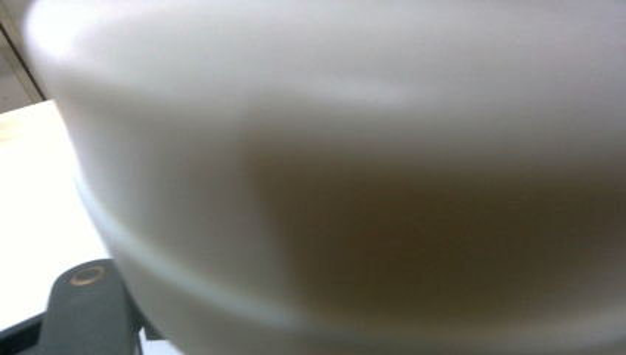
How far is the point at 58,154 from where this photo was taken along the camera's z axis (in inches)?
7.90

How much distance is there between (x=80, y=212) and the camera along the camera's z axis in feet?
0.535

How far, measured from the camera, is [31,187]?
0.581ft

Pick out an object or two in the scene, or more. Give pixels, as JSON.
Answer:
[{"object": "white tub", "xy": [369, 148]}]

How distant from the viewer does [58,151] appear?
204 millimetres

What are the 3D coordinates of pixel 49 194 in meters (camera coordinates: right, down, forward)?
(-0.143, 0.010, 0.173)

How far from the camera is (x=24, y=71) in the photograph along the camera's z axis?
1.039 metres

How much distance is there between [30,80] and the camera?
41.73 inches

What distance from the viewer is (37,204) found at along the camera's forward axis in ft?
0.547

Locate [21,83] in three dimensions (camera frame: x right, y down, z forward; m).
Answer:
(-0.954, -0.307, 1.044)

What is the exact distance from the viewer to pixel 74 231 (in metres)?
0.154
